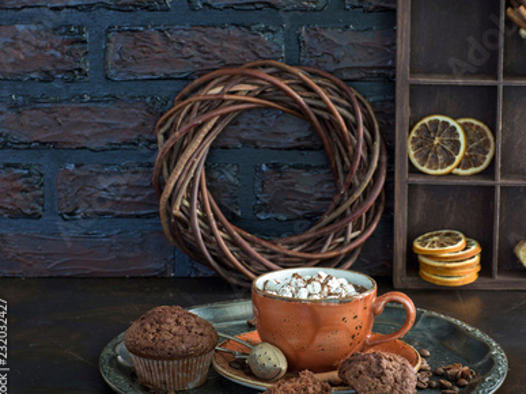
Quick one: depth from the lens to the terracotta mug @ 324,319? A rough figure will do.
98 cm.
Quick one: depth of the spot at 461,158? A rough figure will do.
132 cm.
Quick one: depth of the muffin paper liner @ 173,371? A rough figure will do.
97 cm.
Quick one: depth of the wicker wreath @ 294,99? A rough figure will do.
129 cm.
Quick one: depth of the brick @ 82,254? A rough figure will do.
138 cm.
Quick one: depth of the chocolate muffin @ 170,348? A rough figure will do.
97 cm.
